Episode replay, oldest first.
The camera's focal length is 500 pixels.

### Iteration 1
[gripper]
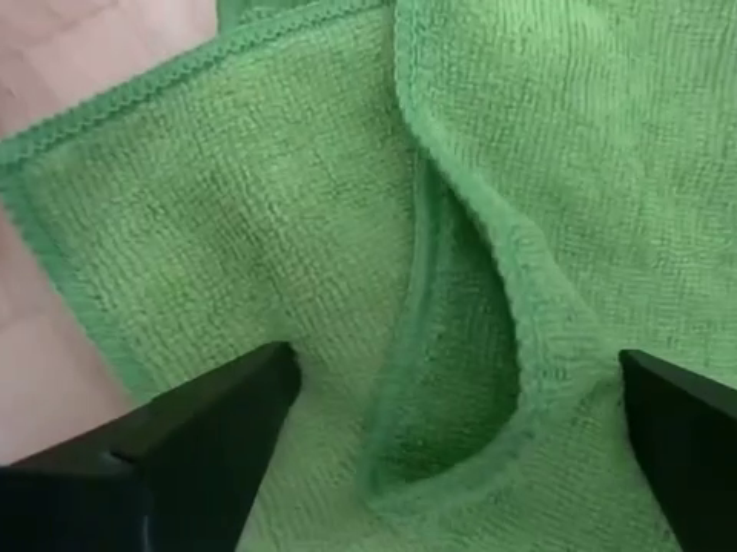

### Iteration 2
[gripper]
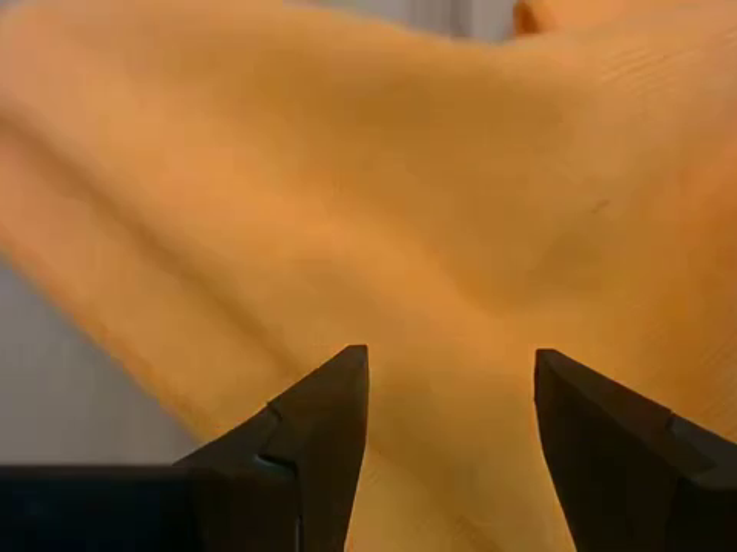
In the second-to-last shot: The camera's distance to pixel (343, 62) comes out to 4 in.
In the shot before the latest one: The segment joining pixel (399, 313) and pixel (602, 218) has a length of 2 in.

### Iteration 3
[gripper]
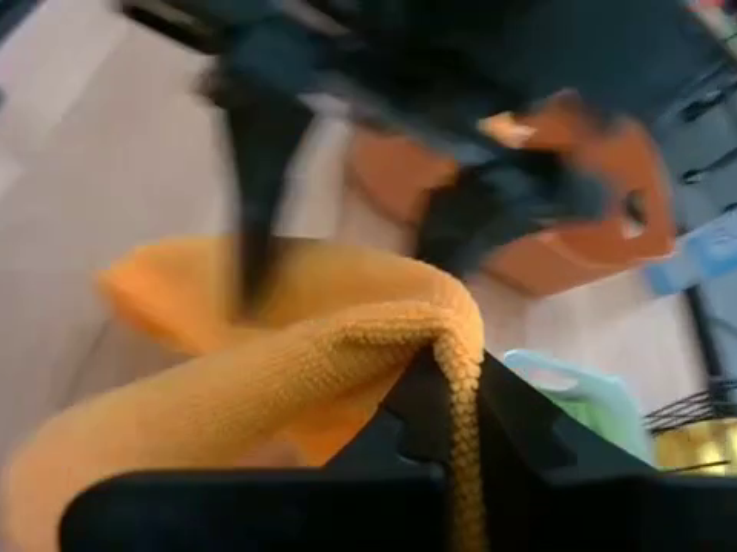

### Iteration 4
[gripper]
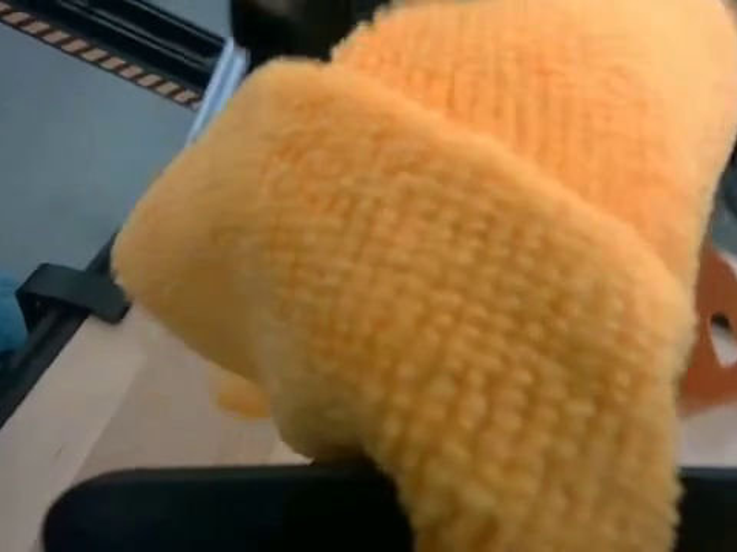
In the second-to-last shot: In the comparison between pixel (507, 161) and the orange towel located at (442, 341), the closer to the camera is the orange towel located at (442, 341).

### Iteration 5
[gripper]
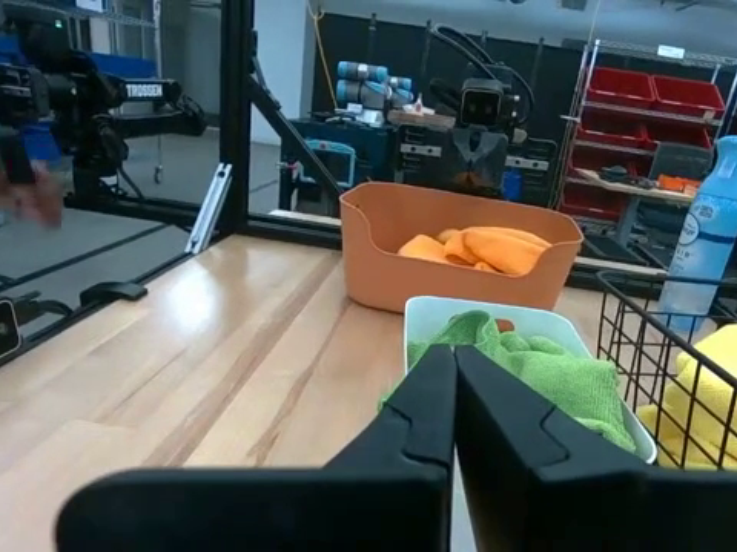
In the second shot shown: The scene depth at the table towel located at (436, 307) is 5 in.
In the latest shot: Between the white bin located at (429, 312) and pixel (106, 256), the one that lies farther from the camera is pixel (106, 256).
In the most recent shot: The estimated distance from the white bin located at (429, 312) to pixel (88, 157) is 25 in.
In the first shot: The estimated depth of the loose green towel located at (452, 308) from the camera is 4 in.
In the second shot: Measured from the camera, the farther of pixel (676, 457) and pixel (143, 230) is pixel (143, 230).
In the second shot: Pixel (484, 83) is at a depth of 5 in.
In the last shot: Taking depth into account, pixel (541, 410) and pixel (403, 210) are 24 in apart.
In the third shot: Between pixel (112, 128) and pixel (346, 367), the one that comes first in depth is pixel (346, 367).
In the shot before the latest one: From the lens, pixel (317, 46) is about 7 in away.
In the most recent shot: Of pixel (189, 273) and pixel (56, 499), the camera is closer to pixel (56, 499).
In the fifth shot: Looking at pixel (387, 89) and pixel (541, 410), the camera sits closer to pixel (541, 410).
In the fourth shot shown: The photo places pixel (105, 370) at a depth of 12 in.
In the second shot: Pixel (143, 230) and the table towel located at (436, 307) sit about 3 in from each other.
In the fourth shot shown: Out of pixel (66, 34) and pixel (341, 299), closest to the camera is pixel (341, 299).
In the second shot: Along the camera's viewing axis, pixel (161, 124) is 5 in out.
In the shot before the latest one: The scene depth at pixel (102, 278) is 13 in.
